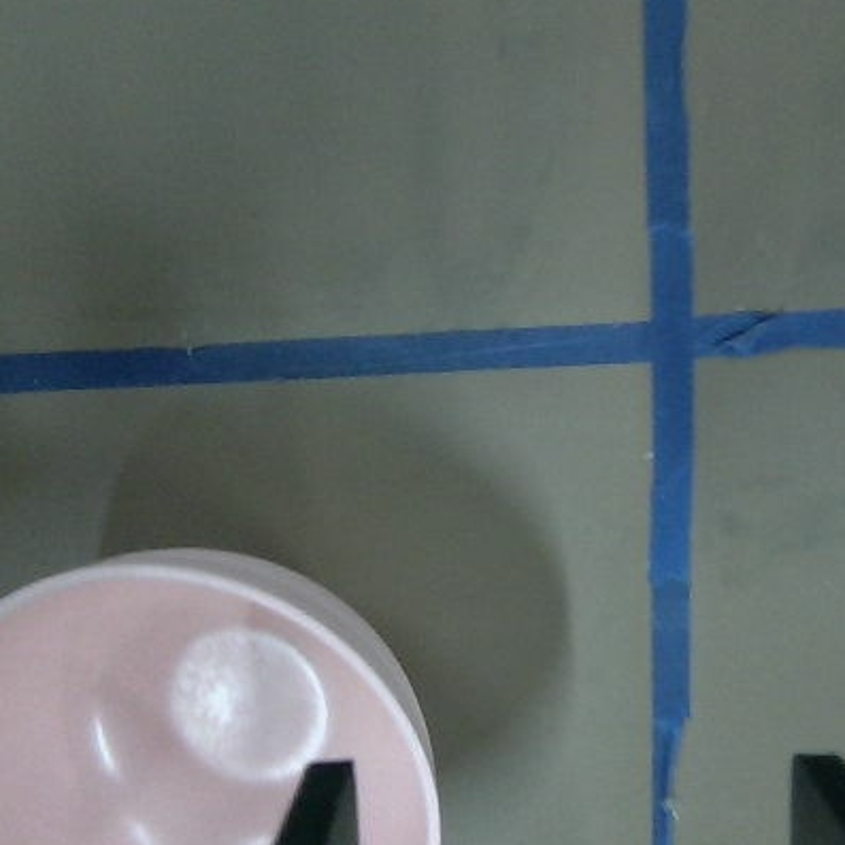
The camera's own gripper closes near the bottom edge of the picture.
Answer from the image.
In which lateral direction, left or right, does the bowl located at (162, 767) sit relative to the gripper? Left.
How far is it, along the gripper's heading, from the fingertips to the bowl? 3.8 in.
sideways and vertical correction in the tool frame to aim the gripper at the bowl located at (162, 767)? 4.0 in to the left, 1.5 in down.
